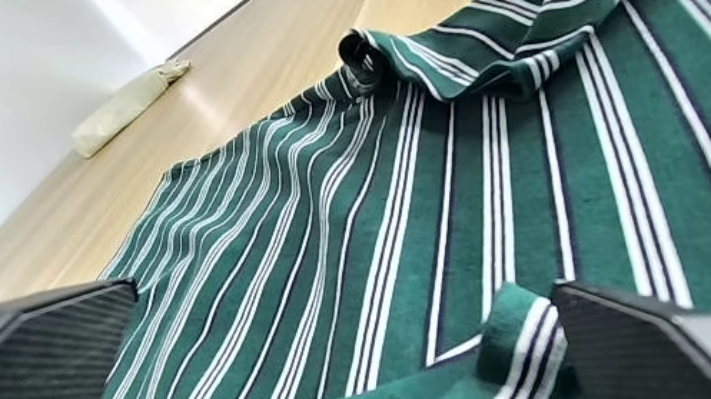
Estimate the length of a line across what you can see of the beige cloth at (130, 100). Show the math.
Real span ≈ 21.6 cm
Endpoints: (76, 150), (176, 59)
Span in the image = √((176 − 76)² + (150 − 59)²) = 135 px
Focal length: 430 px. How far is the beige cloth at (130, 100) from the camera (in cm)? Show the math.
Depth = focal length × real span ÷ span in the image = 430 × 21.6 ÷ 135 = 68.8 cm
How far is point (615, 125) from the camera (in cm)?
14.8
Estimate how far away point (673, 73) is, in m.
0.148
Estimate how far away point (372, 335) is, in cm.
15.0
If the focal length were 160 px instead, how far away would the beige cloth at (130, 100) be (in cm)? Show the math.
Depth = focal length × real span ÷ span in the image = 160 × 21.6 ÷ 135 = 25.6 cm
